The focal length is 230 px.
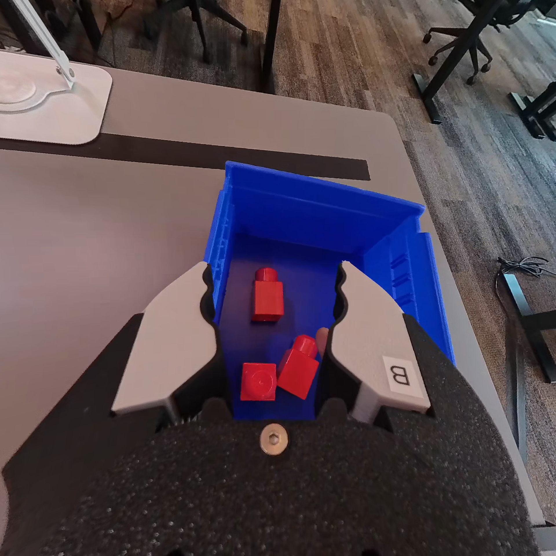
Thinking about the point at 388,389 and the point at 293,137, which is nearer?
the point at 388,389

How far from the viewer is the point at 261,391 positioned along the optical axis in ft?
0.66

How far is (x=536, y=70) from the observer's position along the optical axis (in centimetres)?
251.5

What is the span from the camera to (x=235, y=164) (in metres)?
0.22

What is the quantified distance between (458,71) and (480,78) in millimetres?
242

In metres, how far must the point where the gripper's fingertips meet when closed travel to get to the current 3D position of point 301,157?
0.31

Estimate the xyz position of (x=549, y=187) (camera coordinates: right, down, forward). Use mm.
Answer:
(2032, -674, 1744)

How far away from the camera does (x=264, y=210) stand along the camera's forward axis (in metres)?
0.27

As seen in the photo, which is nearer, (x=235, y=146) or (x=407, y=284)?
(x=407, y=284)

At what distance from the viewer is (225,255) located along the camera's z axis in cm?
24.0

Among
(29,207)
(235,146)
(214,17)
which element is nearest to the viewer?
(29,207)

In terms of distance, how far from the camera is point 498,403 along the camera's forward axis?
0.29 m

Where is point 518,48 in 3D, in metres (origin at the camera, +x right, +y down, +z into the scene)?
(2.732, -2.607, 2.649)

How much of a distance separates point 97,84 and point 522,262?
2.00 metres

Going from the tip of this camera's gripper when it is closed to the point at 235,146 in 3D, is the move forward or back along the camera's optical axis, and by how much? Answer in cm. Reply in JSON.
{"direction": "forward", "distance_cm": 22.2}

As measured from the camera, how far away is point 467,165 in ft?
5.45

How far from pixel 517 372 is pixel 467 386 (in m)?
1.57

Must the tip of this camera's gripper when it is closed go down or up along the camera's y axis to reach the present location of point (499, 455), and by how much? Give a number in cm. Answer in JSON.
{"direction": "down", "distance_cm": 4.8}

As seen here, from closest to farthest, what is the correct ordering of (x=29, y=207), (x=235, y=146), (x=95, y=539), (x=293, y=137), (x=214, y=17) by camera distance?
1. (x=95, y=539)
2. (x=29, y=207)
3. (x=235, y=146)
4. (x=293, y=137)
5. (x=214, y=17)

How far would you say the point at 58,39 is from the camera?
133.9 cm

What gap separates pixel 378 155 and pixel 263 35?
2136 millimetres

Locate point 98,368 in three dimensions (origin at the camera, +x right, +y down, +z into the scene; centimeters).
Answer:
(-5.2, 2.6, 6.8)

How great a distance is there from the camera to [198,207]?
1.029ft

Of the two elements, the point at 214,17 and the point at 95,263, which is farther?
the point at 214,17

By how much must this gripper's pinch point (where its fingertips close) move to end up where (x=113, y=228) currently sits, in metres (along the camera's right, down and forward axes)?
(-0.195, -0.051, 0.136)

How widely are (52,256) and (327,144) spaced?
42.5 centimetres

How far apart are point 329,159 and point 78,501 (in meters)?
0.45
